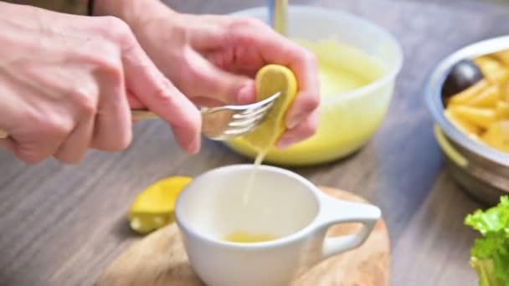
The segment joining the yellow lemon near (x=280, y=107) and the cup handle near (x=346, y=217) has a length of 4.0 in.
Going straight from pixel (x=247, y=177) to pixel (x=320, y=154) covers 4.4 in.
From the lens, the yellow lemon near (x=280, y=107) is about 29.8 in away.
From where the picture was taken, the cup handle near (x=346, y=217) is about 27.5 in away.
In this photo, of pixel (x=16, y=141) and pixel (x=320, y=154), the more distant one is pixel (x=320, y=154).
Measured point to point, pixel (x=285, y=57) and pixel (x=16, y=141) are 8.4 in apart.
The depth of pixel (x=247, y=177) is 29.8 in.
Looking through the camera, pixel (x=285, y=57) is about 30.3 in away.
